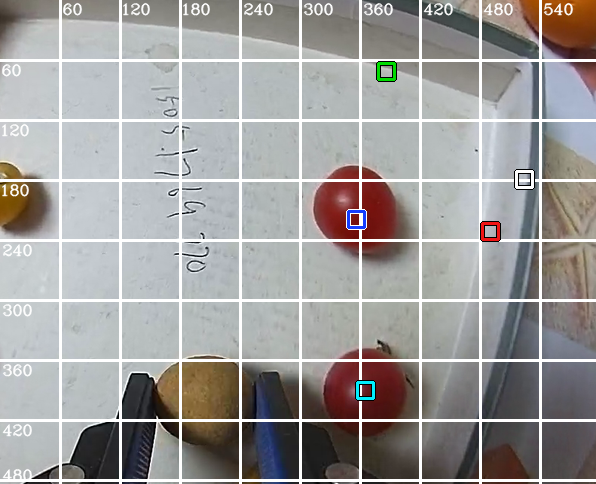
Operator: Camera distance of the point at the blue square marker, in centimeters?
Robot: 11.9 centimeters
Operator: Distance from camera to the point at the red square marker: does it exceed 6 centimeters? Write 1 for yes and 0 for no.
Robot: 1
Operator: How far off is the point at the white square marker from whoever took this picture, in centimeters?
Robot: 11.3 centimeters
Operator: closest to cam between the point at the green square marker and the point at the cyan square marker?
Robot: the point at the cyan square marker
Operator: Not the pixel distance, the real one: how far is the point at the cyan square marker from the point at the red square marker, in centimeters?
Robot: 6.1 centimeters
